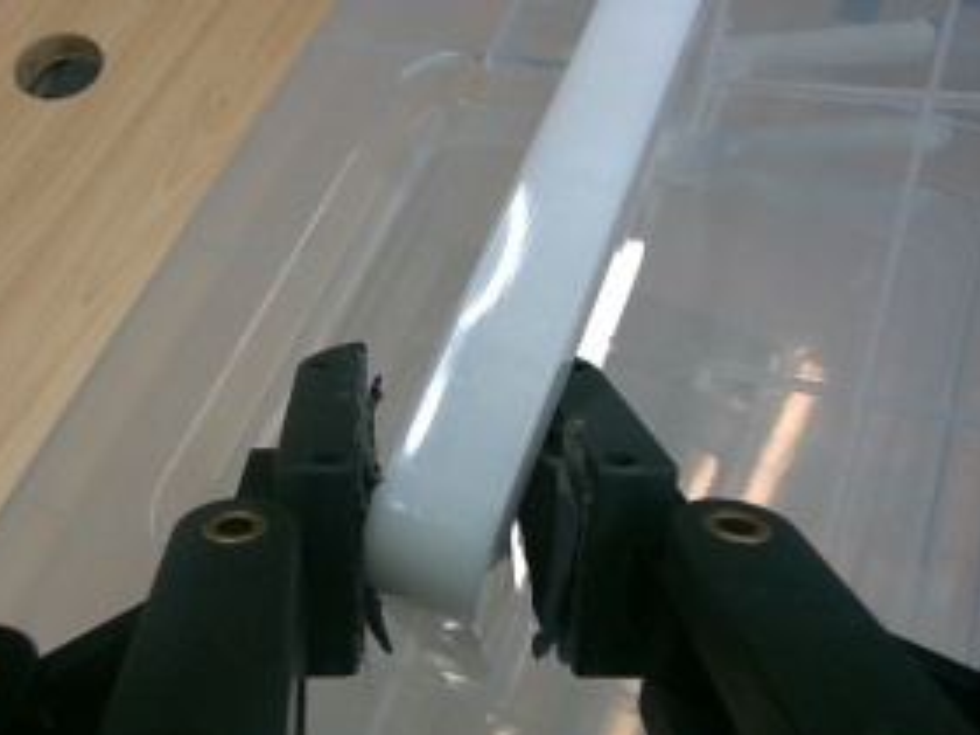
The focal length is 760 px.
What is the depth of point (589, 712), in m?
0.295
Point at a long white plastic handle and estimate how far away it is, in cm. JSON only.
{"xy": [558, 264], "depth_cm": 10.1}
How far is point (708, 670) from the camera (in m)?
0.067
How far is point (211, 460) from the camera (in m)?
0.335
